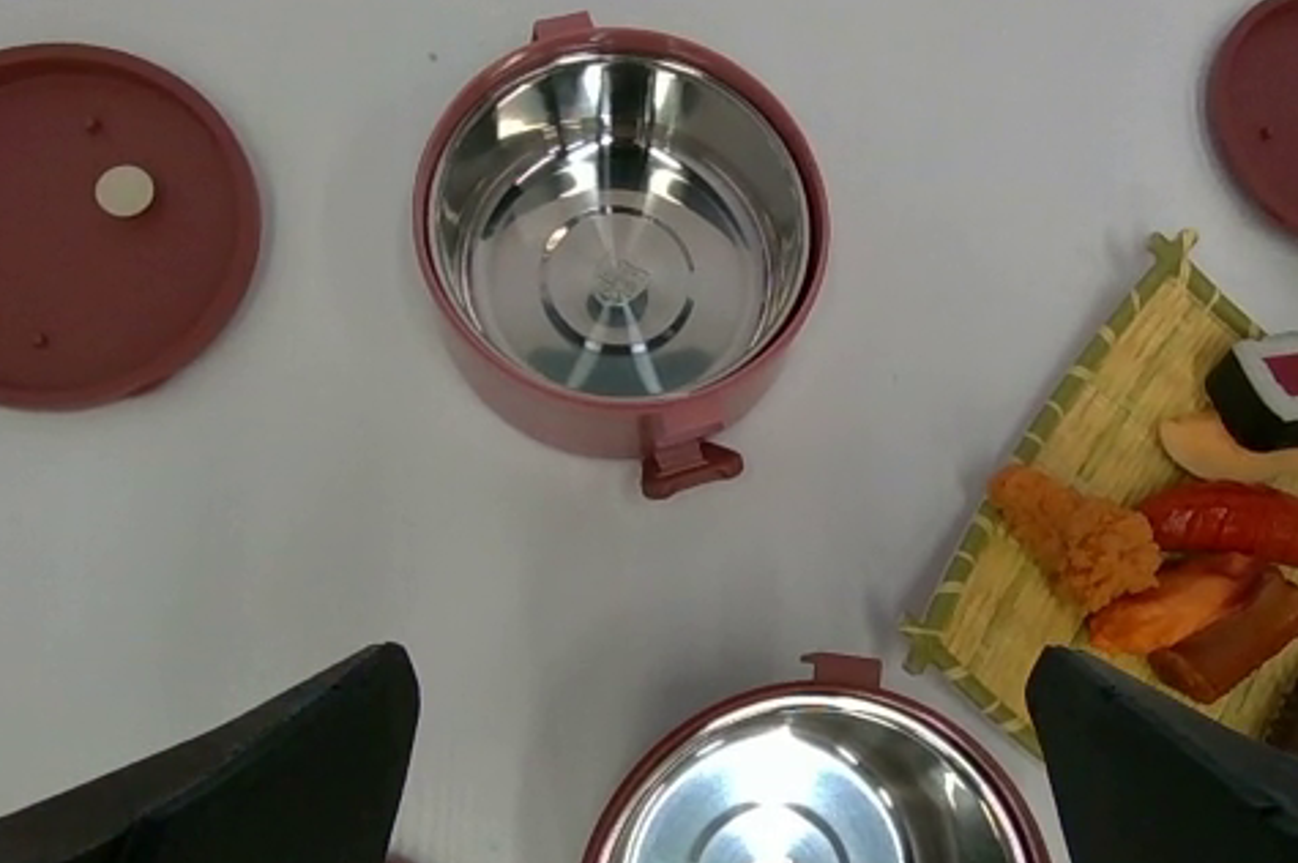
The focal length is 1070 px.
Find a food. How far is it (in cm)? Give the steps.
Position in the image: (1097, 547)
Edges: (1030, 468), (1133, 592)
Apparent span = √((1133 - 1030)² + (592 - 468)²) = 161 px
Physical span ≈ 6.1 cm
Depth = focal length × physical span / apparent span = 1070 × 6.1 / 161 = 40.5 cm
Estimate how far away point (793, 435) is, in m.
0.430
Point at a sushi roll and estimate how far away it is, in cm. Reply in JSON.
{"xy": [1277, 394], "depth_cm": 41.4}
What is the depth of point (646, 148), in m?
0.417
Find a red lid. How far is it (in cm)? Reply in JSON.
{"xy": [64, 206], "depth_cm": 40.3}
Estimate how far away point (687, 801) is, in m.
0.386
